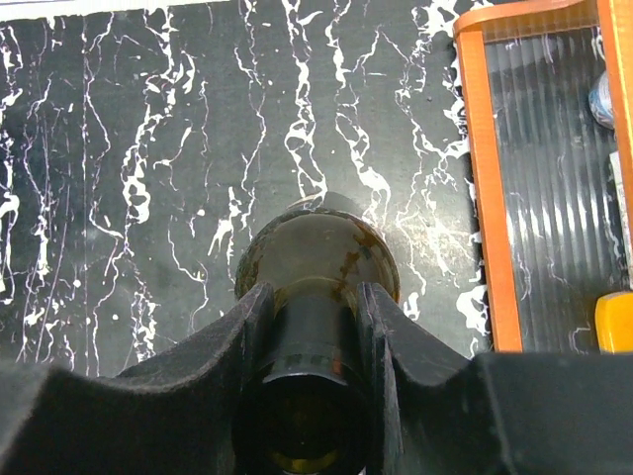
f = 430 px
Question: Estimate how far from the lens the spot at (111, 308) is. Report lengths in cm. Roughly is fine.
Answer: It's about 41 centimetres away.

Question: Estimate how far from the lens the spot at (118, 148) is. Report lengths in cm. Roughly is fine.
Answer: It's about 41 centimetres away.

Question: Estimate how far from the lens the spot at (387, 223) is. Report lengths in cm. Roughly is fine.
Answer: It's about 37 centimetres away.

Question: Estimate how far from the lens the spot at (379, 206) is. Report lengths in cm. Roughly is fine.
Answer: It's about 38 centimetres away.

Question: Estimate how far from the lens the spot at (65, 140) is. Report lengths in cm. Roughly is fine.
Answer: It's about 42 centimetres away.

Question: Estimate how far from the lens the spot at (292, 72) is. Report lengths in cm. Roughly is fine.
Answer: It's about 39 centimetres away.

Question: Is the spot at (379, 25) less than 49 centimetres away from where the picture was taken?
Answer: Yes.

